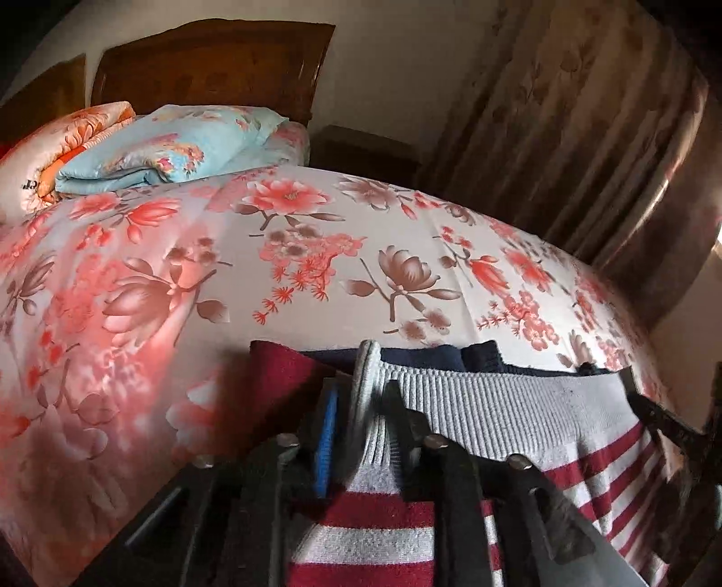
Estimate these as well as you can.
Query: The small knit sweater at pixel <518, 415> vs pixel <360, 459>: is the first one nearer the camera? True or false?
Result: False.
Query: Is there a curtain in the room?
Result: Yes, a brown curtain hangs on the right.
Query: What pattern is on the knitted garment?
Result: Dark red and light grey stripes.
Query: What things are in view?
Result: A bed with a floral sheet, a wooden headboard, folded bedding or pillows, a curtain, a knitted garment, dark fabric and black gripper parts are in view.
Query: What is the depth value of the bed at pixel <315, 252>? (Unit: cm) Don't use digits.
Result: Twenty centimetres.
Query: Work out which of pixel <282, 358> and pixel <271, 454> is closer to the camera.
Result: Pixel <271, 454>.
